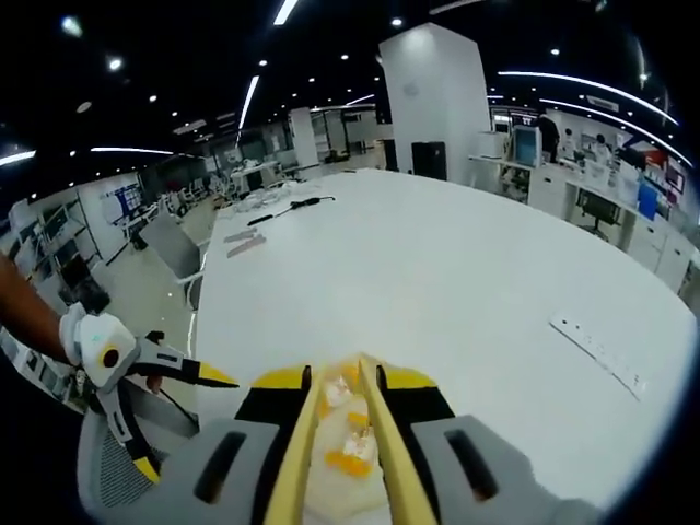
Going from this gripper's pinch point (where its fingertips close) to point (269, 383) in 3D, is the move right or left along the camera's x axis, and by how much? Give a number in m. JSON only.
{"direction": "left", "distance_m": 0.043}

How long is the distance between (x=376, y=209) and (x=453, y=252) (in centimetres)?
40.0

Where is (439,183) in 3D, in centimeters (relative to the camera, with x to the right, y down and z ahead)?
(49.2, -43.6, 109.9)

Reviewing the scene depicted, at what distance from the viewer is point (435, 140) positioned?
2379 mm

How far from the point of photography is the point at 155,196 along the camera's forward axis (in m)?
4.898

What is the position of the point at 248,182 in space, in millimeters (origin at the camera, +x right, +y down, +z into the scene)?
(-2253, -1928, 4760)

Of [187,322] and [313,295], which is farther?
[187,322]

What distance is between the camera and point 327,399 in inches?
9.71

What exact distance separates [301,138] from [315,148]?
50.2 centimetres

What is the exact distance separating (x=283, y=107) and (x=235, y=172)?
2.477 metres

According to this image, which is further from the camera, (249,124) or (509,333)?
(249,124)

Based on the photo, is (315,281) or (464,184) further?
(464,184)

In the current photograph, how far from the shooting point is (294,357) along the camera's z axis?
339mm

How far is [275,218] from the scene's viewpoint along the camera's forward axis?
96.0 centimetres

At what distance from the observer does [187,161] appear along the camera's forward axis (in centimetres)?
514.4

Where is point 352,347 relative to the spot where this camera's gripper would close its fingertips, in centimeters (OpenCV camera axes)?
(-0.1, 7.2, 21.5)

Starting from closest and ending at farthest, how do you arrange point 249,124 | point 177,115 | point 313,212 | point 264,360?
point 264,360
point 313,212
point 177,115
point 249,124

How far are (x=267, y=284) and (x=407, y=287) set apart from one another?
0.319m

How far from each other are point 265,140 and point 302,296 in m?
6.772

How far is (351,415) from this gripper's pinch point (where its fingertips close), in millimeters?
163

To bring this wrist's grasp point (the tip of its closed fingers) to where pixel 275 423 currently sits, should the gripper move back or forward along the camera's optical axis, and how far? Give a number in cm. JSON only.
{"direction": "back", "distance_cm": 7.0}

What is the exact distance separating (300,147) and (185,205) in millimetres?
3700

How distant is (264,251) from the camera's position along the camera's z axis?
0.692 metres

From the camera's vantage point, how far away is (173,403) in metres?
0.230

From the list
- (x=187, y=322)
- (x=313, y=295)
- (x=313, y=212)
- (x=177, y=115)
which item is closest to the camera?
(x=313, y=295)

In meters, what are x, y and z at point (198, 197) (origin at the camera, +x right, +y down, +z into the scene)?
(-4.350, -2.003, 5.581)

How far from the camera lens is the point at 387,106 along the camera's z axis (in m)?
2.875
